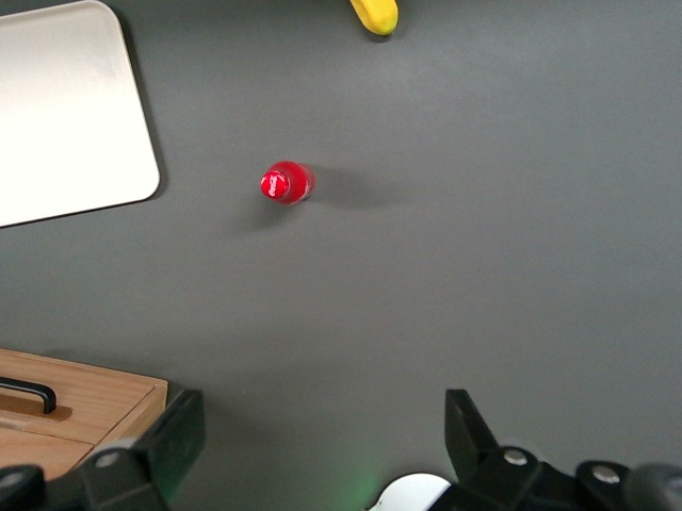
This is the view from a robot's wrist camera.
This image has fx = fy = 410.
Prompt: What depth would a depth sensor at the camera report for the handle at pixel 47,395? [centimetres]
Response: 53.2 cm.

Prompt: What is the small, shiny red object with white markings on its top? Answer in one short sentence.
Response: It is a small red bottle.

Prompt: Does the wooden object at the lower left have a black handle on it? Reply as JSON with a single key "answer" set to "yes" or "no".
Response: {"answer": "yes"}

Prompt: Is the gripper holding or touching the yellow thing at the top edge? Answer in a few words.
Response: No, not touching it

